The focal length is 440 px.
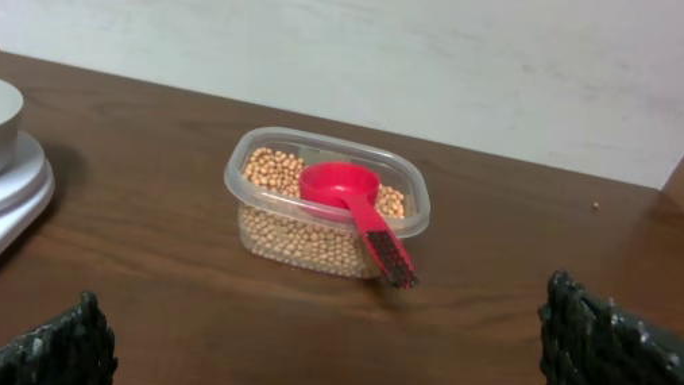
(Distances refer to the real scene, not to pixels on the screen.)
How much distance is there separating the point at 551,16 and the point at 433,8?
0.151 meters

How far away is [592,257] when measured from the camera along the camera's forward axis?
476 mm

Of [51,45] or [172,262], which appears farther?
[51,45]

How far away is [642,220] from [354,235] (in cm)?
46.3

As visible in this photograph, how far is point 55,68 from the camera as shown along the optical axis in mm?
554

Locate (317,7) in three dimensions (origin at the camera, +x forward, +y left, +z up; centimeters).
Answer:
(54.4, 3.1, 23.4)

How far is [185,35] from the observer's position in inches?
21.88

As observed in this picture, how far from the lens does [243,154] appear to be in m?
0.344

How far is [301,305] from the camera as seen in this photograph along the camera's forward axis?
32.1 cm

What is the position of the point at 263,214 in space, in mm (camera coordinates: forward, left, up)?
(319, 58, -16)

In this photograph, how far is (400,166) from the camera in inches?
15.54

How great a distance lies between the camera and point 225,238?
0.361 meters

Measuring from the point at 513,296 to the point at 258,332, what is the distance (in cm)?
22.4

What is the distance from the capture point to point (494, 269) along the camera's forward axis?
0.415 meters

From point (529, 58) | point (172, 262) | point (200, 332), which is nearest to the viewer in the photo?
point (200, 332)

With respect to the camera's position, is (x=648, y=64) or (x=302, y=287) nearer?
(x=302, y=287)

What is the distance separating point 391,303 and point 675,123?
566 millimetres

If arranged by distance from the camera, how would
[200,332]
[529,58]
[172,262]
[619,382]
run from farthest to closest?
[529,58] > [172,262] > [200,332] > [619,382]

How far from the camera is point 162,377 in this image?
250 mm

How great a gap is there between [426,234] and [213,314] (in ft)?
0.736

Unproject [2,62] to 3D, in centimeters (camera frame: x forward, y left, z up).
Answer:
(52.9, 44.0, 16.7)

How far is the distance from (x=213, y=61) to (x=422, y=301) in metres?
0.417

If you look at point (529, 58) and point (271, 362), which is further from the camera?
point (529, 58)
